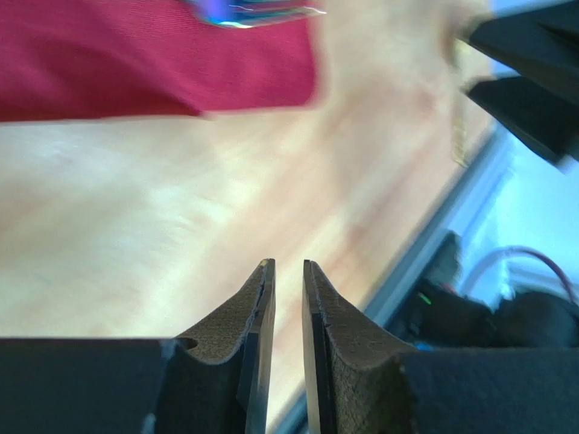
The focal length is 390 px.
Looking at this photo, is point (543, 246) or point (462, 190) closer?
point (462, 190)

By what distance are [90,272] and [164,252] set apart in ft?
0.113

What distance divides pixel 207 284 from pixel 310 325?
0.432 feet

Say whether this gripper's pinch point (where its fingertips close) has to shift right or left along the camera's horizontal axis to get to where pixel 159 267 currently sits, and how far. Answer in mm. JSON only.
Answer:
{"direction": "left", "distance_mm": 62}

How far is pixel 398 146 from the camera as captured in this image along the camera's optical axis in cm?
33.1

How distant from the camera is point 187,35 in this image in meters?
0.162

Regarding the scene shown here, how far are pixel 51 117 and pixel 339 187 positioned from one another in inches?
7.51

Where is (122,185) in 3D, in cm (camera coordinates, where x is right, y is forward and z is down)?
(-7.1, 16.7, -1.3)

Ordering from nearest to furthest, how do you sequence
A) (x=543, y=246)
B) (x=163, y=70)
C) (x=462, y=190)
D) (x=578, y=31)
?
(x=163, y=70) < (x=578, y=31) < (x=462, y=190) < (x=543, y=246)

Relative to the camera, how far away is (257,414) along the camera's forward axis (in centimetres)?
7.8

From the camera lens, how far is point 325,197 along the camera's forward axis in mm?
272

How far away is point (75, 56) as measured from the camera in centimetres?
12.4

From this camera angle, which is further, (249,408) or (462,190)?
(462,190)

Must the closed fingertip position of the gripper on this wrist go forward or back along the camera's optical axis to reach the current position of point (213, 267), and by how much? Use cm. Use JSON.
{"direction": "forward", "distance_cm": 6.4}

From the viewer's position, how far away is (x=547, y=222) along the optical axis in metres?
0.607

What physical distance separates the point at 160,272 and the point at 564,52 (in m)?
0.229

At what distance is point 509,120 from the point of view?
269 millimetres

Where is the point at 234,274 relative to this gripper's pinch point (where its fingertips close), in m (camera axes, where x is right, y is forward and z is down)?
(-0.031, 0.075, 0.013)

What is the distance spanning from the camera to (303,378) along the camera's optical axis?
297 millimetres

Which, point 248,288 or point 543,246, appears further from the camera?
point 543,246

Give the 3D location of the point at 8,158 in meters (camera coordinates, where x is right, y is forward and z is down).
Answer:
(-0.098, 0.136, -0.020)

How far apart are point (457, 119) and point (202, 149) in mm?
313

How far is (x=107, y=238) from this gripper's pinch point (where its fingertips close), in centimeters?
8.1

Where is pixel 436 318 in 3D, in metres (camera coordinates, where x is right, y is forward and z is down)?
(0.145, 0.381, 0.100)

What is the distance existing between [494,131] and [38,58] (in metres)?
0.521

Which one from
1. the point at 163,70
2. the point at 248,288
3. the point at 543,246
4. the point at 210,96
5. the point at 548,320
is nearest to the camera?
the point at 248,288

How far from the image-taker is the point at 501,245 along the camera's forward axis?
62.7 cm
